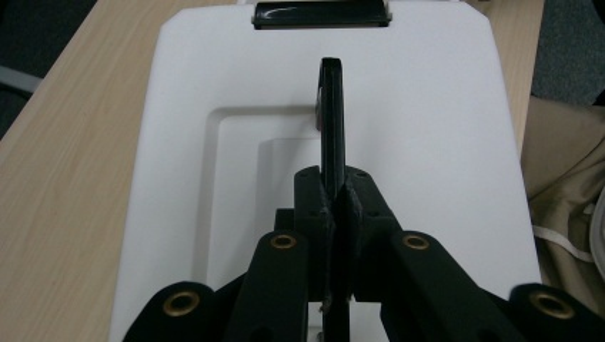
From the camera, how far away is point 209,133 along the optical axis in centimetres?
13.2

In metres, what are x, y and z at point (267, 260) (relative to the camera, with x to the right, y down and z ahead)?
(-0.007, 0.019, 0.065)

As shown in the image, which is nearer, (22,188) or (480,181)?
(480,181)

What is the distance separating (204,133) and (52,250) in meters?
0.34

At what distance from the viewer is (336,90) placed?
0.319ft

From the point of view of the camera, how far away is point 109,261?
334mm

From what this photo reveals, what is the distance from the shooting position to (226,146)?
0.13 metres

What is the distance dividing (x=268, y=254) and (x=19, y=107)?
167.5cm

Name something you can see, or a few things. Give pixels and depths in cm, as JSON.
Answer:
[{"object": "wooden table", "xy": [64, 143], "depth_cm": 38.8}, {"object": "black latch", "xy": [321, 14], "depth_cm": 13.1}, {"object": "white lid", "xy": [428, 143], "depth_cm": 12.3}]

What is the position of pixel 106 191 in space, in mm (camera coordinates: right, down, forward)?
(-229, 25, 362)

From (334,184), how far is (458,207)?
5.3 cm

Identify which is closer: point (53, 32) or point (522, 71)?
point (522, 71)

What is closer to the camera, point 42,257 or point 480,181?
point 480,181

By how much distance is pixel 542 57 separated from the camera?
3.534ft

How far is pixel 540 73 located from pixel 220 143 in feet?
4.29

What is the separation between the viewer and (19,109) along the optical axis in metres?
1.25

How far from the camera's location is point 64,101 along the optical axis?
40.9 cm

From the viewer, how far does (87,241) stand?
344 millimetres
